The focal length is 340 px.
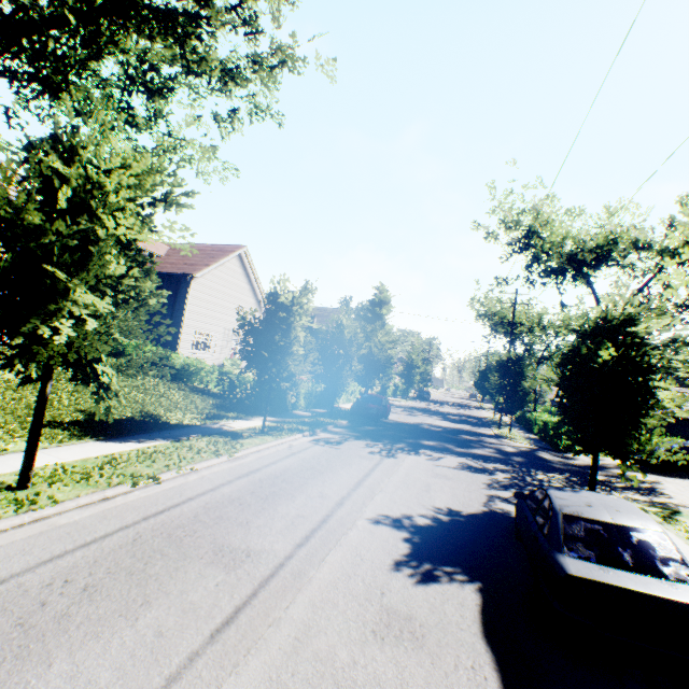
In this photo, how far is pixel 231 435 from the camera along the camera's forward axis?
12.5 meters

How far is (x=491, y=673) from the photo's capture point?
13.1 ft

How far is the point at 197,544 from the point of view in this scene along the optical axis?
5625mm

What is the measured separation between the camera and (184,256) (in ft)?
99.9

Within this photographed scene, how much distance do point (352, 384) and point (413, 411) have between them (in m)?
7.14

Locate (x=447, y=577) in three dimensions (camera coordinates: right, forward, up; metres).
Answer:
(1.73, 5.79, -3.92)

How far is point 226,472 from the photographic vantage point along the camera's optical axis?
9164mm

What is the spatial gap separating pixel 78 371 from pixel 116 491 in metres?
2.50

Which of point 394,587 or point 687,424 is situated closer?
point 394,587

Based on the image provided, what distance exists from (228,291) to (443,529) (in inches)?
1097

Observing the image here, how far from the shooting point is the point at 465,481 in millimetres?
11781

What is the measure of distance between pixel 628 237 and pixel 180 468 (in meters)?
32.9

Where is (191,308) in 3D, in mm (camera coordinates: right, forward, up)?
(-12037, 27031, 2830)

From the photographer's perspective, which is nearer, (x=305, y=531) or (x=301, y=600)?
(x=301, y=600)

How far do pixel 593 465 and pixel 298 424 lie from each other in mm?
11545

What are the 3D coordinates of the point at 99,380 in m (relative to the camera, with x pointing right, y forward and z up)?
(-4.83, 6.79, -0.71)

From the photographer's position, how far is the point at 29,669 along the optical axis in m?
3.20

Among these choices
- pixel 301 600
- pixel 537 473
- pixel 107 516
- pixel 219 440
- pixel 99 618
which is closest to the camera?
pixel 99 618

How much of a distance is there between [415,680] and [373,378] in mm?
23257

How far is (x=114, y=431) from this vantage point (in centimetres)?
1088

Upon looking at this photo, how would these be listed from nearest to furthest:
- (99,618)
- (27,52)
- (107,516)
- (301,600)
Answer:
(99,618)
(301,600)
(107,516)
(27,52)

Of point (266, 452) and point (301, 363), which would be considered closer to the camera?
point (266, 452)

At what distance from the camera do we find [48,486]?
6.59 metres
